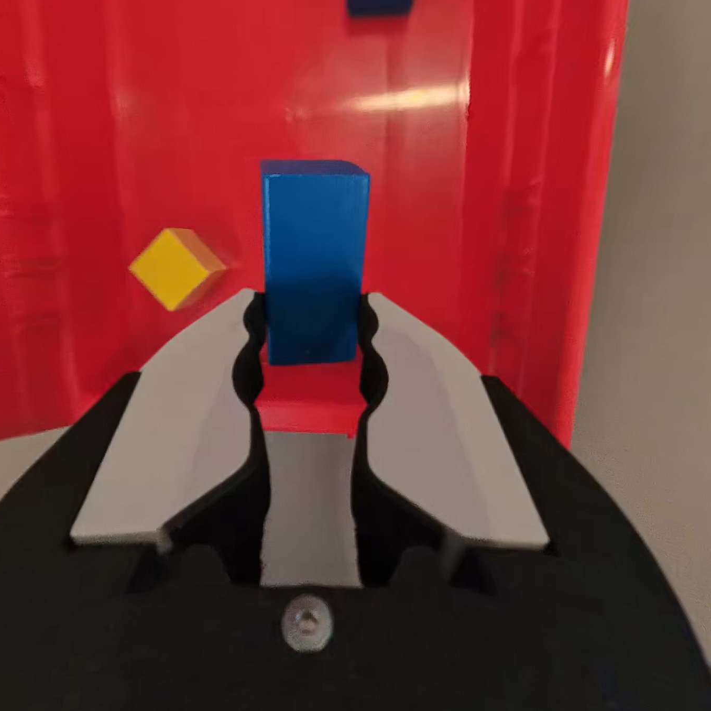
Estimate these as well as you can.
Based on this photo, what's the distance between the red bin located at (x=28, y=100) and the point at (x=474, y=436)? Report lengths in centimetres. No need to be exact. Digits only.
21

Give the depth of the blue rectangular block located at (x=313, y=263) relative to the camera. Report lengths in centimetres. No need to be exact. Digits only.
12

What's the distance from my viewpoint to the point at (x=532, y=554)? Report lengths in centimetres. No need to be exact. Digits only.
7

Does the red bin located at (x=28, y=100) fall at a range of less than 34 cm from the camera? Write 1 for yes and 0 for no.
1

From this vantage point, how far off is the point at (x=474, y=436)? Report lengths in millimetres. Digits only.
83

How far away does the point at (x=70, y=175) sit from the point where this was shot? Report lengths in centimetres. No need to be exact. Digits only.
18

